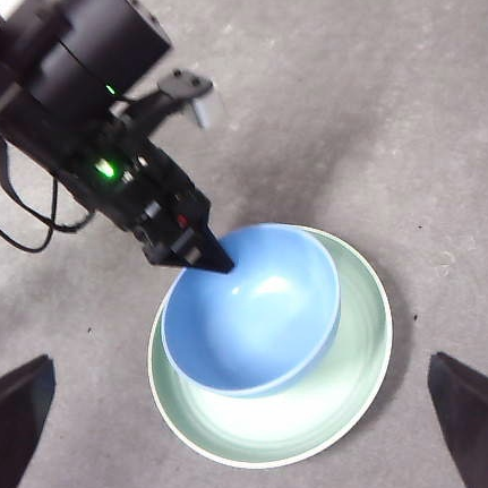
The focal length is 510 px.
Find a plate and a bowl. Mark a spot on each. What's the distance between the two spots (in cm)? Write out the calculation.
Plate: pixel (361, 350), depth ≈ 39.4 cm
Bowl: pixel (255, 307), depth ≈ 41.5 cm
Gap across the image ≈ 8.7 cm
Depth gap = 41.5 - 39.4 = 2.1 cm
Straight-line distance = √(gap across the image² + depth gap²) = √(8.7² + 2.1²) = 8.9 cm
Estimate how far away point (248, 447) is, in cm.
38.5
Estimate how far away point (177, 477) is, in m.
0.39
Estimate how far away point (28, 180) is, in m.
0.66
